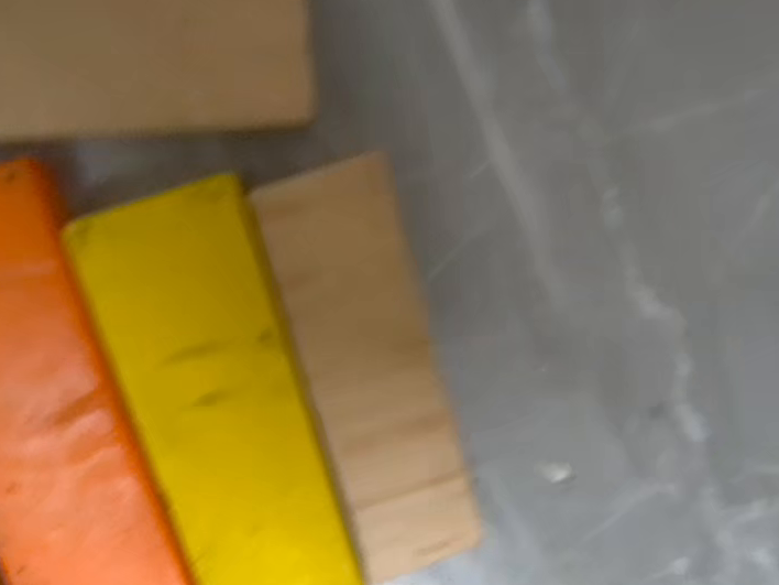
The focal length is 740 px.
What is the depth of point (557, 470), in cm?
16.7
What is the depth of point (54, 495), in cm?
13.1
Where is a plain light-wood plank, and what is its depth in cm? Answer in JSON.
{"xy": [329, 213], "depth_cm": 13.0}
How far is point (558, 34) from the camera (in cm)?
14.5
